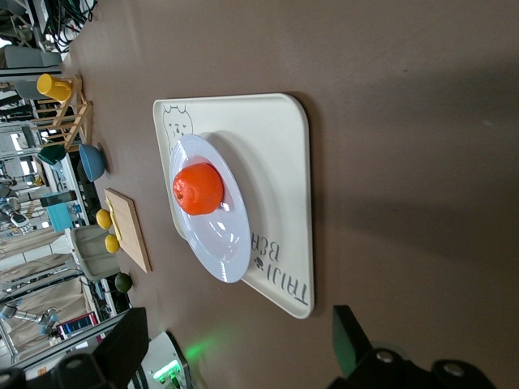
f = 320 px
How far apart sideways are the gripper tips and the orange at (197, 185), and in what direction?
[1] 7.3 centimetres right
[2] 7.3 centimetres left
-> 2
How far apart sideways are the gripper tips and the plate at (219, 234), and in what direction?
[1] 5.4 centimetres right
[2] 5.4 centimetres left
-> 2
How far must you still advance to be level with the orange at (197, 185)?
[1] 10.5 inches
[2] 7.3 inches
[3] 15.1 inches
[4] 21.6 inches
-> 1
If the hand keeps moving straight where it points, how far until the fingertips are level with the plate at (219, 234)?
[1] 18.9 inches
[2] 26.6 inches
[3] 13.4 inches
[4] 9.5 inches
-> 3
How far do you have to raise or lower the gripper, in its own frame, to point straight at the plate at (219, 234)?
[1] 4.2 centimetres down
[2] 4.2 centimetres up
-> 1
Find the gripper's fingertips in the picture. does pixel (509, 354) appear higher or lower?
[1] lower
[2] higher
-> 1
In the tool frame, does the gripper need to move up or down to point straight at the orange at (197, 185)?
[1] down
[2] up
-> 2
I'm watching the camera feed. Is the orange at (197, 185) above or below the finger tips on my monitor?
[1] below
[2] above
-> 2
